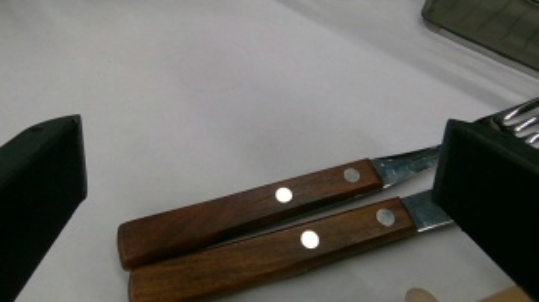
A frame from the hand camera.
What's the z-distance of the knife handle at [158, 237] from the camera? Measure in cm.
Around 12.4 centimeters.
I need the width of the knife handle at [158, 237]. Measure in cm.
Around 1.3 centimeters.
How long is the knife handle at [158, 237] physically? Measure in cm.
Around 9.6 centimeters.
